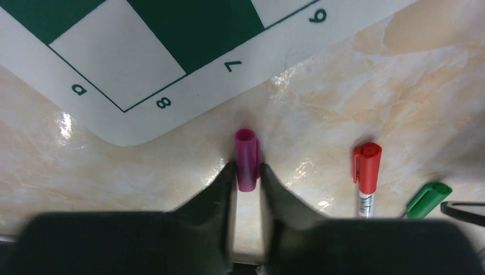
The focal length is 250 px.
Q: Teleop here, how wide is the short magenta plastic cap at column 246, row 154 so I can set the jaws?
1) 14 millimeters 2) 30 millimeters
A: 1
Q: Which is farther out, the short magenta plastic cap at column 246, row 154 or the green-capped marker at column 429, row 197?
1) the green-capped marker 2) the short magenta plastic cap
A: 1
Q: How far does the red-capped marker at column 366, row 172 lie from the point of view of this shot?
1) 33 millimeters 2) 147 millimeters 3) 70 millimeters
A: 2
